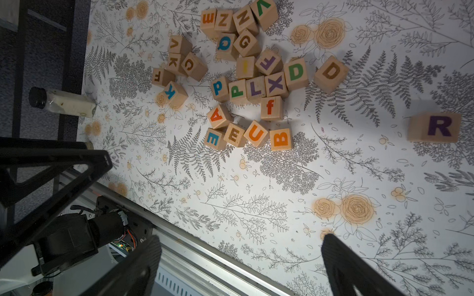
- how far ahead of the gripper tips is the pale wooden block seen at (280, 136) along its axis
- 161 mm
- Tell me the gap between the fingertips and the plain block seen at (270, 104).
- 194 mm
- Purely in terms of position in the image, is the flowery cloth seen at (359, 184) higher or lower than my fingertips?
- higher
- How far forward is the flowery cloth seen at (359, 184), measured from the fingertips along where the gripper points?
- 125 mm
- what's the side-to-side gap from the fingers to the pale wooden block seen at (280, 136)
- right by 58 mm
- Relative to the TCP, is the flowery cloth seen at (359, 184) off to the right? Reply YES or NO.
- YES
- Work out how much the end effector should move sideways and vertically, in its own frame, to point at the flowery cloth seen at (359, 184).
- right by 166 mm; down by 56 mm
